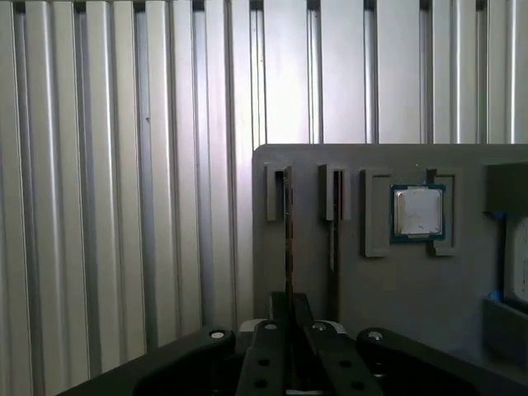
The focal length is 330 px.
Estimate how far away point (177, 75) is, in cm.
21.9
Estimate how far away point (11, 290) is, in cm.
22.1
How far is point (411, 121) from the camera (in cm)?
22.4
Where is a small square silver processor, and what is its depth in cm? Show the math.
Location: (418, 216)
Edges: (418, 186), (418, 238)
Apparent size = 238 - 186 = 52 px
Physical size ~ 3.3 cm
Depth = focal length * physical size / apparent size = 330 * 3.3 / 52 = 20.9 cm
